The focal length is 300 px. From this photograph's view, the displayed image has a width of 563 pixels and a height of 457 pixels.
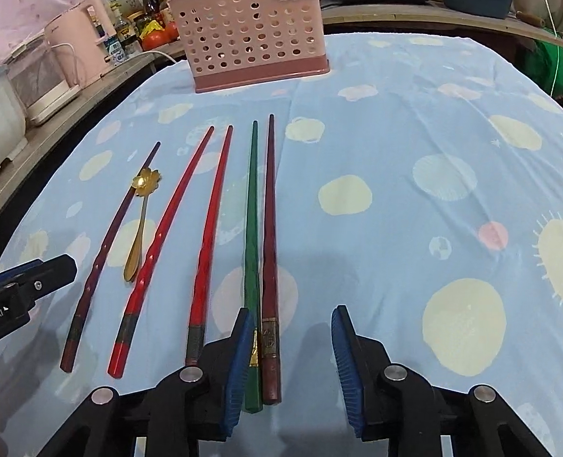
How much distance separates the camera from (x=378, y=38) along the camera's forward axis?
42.8 cm

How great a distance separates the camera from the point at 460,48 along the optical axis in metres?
0.37

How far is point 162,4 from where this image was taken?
2.809ft

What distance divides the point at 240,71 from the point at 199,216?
0.24m

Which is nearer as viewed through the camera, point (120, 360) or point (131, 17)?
point (120, 360)

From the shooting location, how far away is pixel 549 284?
0.11 metres

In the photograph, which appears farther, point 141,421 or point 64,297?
point 64,297

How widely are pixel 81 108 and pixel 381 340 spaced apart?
0.57 m

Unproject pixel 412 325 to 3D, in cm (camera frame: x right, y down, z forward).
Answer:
(5.9, 4.3, 12.1)

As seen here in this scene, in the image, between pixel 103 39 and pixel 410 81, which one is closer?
pixel 410 81

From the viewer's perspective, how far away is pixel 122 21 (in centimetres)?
77.7

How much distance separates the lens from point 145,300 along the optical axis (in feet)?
0.54

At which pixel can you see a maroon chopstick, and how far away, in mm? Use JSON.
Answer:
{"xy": [268, 256], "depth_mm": 165}

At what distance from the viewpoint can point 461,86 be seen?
0.860 ft

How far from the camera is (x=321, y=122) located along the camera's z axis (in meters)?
0.25

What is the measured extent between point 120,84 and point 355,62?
47.1 cm

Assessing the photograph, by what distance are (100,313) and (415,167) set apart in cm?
23.0

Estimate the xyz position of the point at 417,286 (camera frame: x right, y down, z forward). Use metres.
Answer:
(0.066, 0.028, 0.133)
